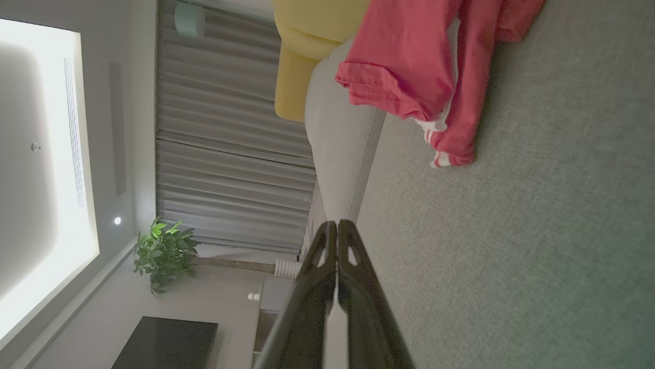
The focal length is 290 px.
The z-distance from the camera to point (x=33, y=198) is 2.290 m.
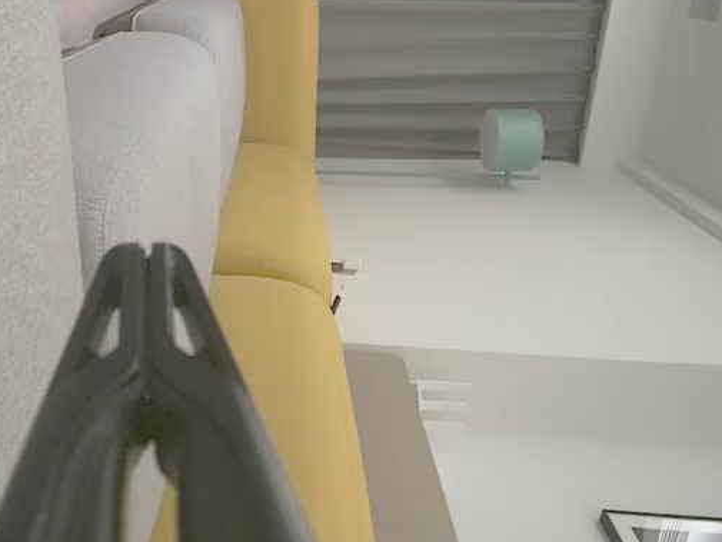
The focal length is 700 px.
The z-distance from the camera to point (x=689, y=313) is 2.515 m.
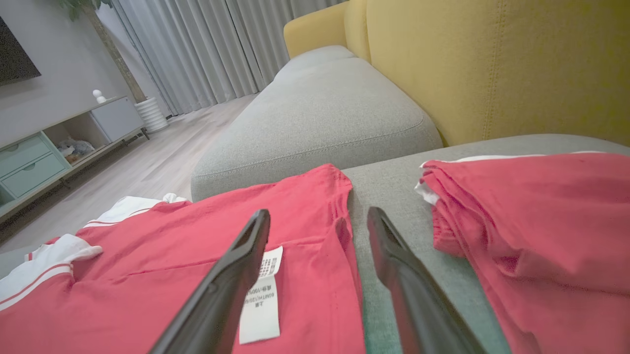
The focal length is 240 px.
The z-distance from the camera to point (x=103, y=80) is 2.479 m.
